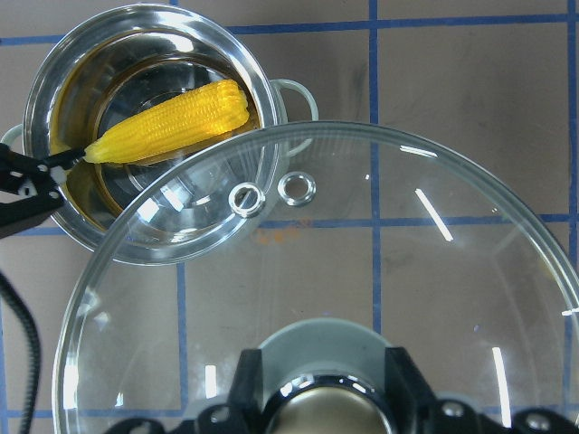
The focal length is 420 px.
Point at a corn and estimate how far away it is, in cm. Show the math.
Pixel: (205, 112)
Edges: (99, 162), (244, 97)
Size in the image = √((244 - 99)² + (162 - 97)²) = 159 px
True size ≈ 16.9 cm
Distance = focal length · true size / size in the image = 420 · 16.9 / 159 = 44.6 cm
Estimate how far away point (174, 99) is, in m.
0.428
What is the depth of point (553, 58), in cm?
49.5
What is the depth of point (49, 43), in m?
0.515
